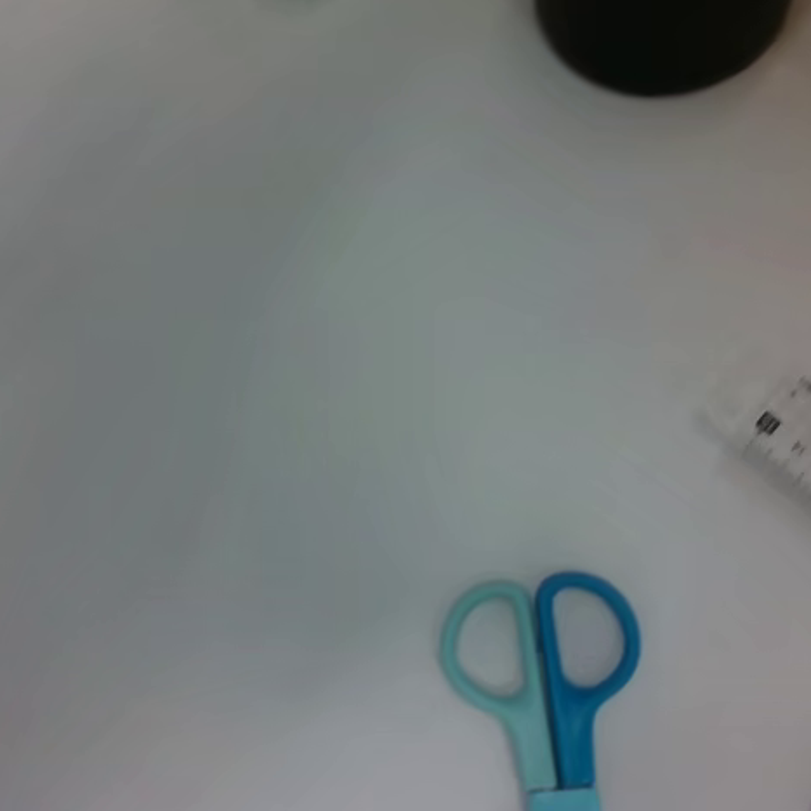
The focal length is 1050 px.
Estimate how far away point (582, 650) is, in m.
0.286
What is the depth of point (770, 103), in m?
0.318
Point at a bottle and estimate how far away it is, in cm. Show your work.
Location: (638, 39)
Edge pixels: (547, 40), (771, 40)
Size in the image = 771 - 547 = 224 px
True size ~ 6.5 cm
Distance from the camera = focal length * true size / size in the image = 1050 * 6.5 / 224 = 30.5 cm
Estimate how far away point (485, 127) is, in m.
0.332
